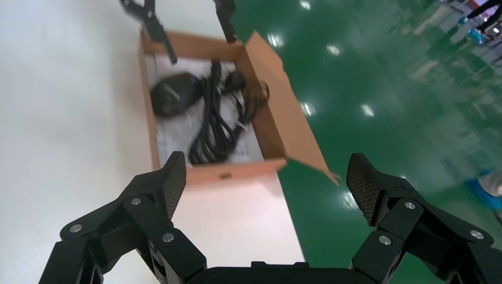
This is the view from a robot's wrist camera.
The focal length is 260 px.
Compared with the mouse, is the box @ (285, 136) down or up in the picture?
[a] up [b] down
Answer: [b]
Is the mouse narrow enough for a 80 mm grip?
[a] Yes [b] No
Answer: [a]
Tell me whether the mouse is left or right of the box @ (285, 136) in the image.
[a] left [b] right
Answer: [a]
